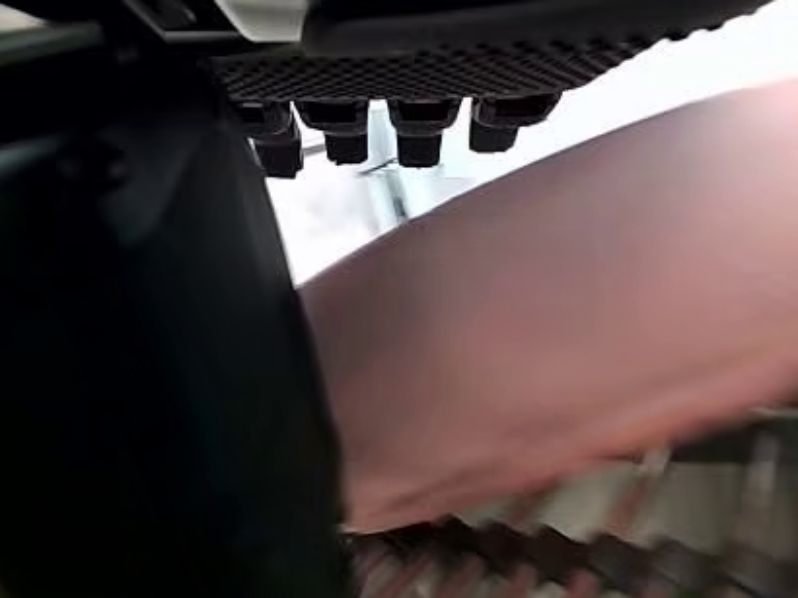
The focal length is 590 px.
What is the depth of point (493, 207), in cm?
8.7
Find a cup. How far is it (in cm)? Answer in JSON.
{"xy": [621, 285], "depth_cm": 7.9}
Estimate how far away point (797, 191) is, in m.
0.077
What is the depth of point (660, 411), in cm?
8.5
